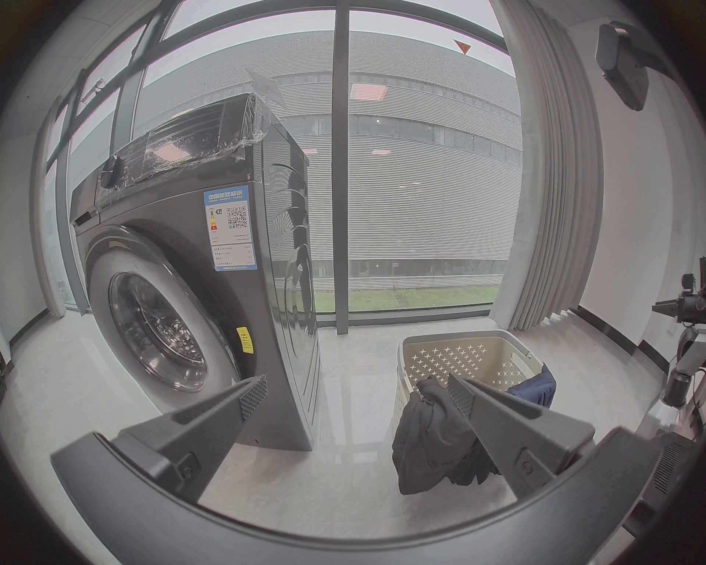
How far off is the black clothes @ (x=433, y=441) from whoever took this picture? 249 mm
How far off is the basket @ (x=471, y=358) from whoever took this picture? 539 mm
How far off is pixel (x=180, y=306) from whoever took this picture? 219 mm
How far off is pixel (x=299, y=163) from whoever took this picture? 421 mm
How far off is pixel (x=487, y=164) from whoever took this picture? 880 mm
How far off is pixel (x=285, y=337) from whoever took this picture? 324 mm
